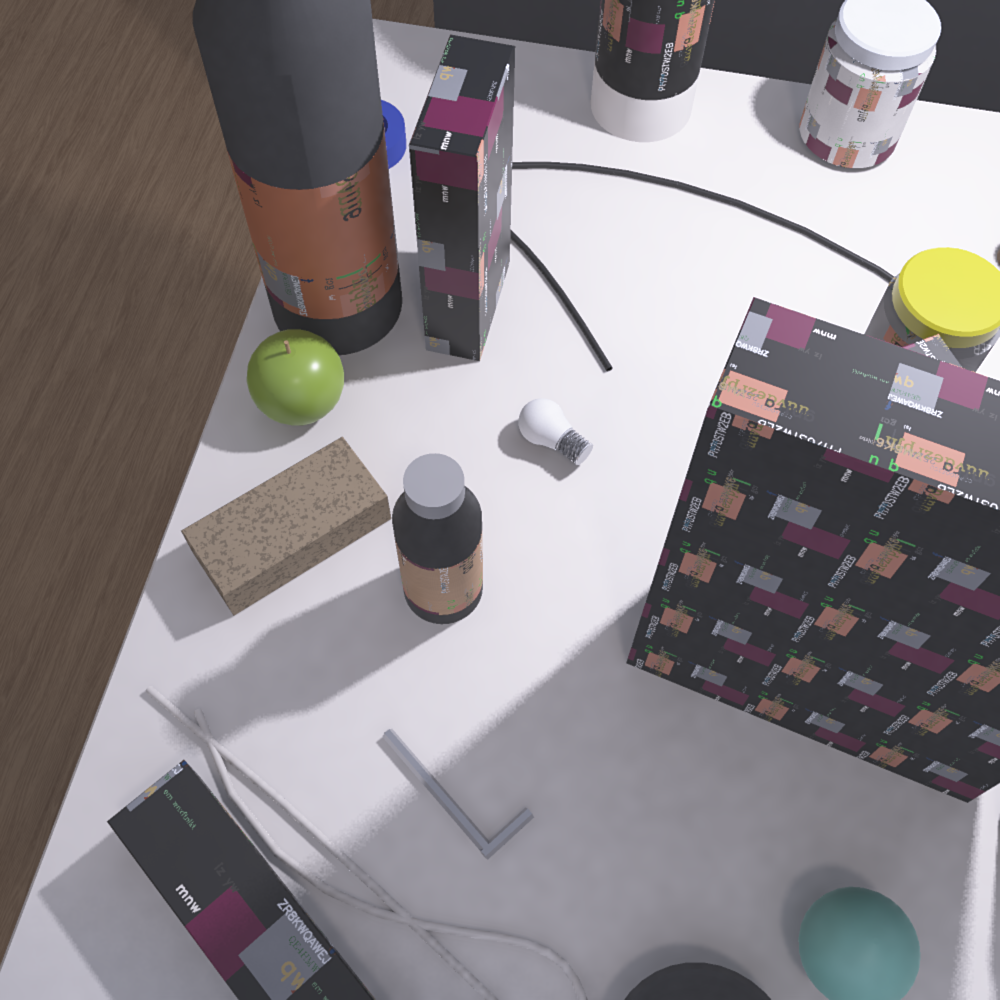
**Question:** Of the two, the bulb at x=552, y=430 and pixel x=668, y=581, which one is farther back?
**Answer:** the bulb at x=552, y=430

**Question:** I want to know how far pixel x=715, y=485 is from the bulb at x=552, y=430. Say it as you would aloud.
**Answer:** twenty-five centimetres

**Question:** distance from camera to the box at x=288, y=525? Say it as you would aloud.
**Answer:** sixty-six centimetres

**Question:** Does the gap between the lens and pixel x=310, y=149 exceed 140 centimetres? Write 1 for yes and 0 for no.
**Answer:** 0

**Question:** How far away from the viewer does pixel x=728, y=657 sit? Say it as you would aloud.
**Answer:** fifty-nine centimetres

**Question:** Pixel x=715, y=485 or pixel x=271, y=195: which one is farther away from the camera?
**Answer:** pixel x=271, y=195

